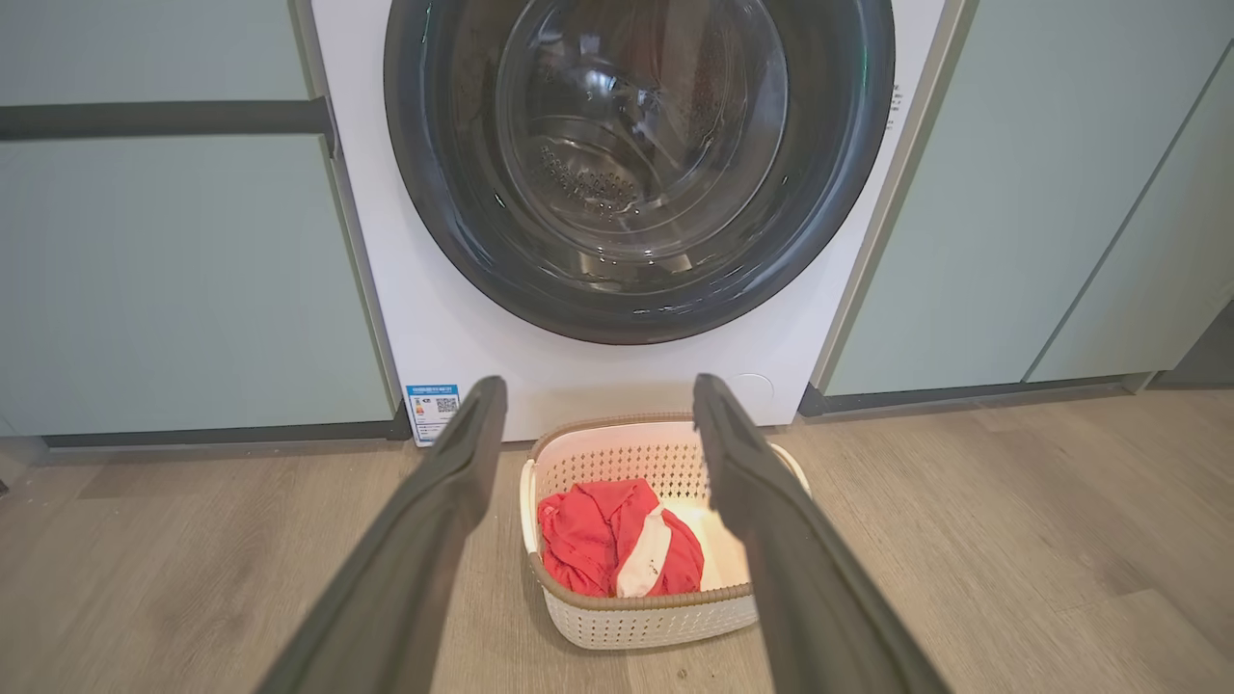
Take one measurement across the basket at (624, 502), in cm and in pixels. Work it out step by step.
Actual size ~ 24.8 cm
Opposite edges: (608, 419), (654, 646)
Size in pixels = sqrt((654 - 608)**2 + (646 - 419)**2) = 232 px
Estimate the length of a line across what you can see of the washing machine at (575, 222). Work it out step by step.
Actual size ~ 59.5 cm
Opposite edges: (358, 222), (869, 222)
Size in pixels = 869 - 358 = 511 px
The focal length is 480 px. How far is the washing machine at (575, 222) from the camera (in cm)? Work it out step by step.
Depth = focal length * actual size / size in pixels = 480 * 59.5 / 511 = 55.9 cm
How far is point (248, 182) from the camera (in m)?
0.47
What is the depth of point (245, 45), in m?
0.41
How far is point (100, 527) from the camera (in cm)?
61.4
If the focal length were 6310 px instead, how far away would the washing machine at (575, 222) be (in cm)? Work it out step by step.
Depth = focal length * actual size / size in pixels = 6310 * 59.5 / 511 = 734.7 cm
